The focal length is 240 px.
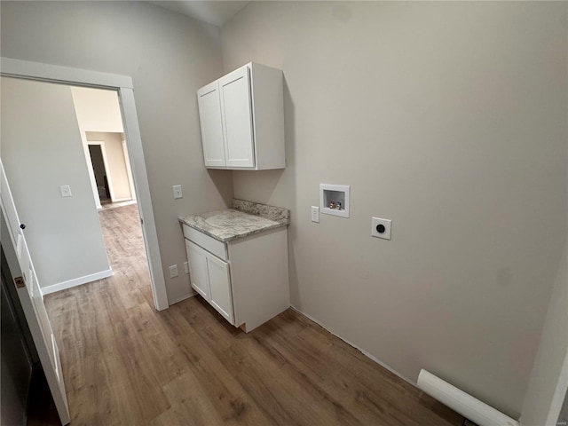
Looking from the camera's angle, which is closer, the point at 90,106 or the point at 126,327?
the point at 126,327

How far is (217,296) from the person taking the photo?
207cm

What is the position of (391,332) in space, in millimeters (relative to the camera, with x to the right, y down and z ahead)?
(715, 791, 1581)

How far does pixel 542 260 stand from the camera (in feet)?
3.25

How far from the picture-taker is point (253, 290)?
201 cm

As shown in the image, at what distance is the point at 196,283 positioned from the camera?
2439mm

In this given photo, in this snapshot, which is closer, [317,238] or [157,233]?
[317,238]

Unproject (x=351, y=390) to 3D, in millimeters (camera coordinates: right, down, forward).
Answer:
(423, 1122, 1505)

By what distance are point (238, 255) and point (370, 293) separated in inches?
39.4

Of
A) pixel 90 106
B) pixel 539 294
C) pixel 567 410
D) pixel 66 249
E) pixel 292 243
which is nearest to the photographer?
pixel 567 410

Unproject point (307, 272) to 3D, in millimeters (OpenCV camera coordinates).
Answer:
(205, 523, 2082)

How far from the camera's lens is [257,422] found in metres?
1.35

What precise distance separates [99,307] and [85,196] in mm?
1356

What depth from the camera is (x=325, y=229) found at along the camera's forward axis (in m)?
1.83

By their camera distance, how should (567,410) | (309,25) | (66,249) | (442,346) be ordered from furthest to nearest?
(66,249)
(309,25)
(442,346)
(567,410)

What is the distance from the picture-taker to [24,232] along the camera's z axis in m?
2.59

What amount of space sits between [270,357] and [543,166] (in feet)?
6.21

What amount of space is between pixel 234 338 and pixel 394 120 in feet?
6.48

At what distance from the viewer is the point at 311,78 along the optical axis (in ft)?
5.56

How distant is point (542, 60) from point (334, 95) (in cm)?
96

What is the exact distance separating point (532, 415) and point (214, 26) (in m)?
3.47

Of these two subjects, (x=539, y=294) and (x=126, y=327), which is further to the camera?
(x=126, y=327)

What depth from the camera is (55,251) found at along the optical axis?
2791 millimetres
